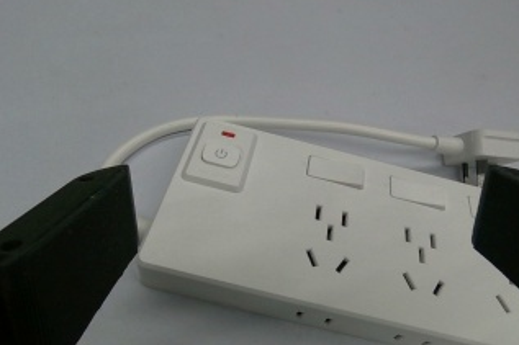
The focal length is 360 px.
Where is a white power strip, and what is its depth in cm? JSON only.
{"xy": [308, 236], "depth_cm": 15.8}
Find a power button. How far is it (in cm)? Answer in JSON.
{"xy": [220, 154], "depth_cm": 17.3}
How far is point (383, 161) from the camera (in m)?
0.226
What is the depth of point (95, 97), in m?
0.215
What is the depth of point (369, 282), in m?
0.150
